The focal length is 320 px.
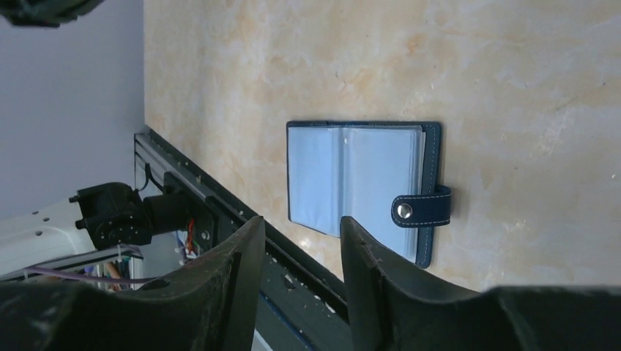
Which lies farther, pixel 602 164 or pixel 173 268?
pixel 173 268

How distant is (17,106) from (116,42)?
212 millimetres

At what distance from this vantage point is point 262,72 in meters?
0.347

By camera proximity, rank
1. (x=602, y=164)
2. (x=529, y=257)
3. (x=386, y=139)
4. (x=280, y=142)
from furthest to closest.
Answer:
(x=280, y=142) > (x=386, y=139) > (x=529, y=257) > (x=602, y=164)

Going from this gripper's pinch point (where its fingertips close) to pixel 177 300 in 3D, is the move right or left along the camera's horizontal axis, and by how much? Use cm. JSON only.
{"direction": "left", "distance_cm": 1.7}

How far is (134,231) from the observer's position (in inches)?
17.29

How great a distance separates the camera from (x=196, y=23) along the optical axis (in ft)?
1.460

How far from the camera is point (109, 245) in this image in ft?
1.394

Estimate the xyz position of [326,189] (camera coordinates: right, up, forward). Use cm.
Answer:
(1.4, -1.0, 28.4)

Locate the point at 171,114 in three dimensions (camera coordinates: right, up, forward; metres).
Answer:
(-0.244, 0.111, 0.553)

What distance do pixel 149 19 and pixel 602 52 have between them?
658mm

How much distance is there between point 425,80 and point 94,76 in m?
0.676

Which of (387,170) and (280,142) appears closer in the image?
(387,170)

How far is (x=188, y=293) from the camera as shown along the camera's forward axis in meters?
0.062

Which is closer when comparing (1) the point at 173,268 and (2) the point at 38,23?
(2) the point at 38,23

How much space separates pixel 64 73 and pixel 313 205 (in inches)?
23.76

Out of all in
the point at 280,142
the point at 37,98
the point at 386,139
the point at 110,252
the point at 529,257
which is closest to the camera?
the point at 529,257

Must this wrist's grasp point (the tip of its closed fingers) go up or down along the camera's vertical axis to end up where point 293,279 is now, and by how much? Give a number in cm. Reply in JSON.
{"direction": "down", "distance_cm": 9.2}

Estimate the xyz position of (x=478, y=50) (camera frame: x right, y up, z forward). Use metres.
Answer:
(0.100, 0.076, 0.188)

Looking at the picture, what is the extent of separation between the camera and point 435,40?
0.676 ft

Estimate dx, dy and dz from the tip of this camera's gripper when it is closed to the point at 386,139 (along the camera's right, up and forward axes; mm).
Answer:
(60, 49, 84)

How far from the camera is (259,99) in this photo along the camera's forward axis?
356mm

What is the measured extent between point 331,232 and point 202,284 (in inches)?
8.68

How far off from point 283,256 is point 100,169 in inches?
22.13

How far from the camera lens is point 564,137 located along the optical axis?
0.163 meters

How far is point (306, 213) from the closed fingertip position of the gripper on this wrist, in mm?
157

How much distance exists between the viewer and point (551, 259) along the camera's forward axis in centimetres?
17.3
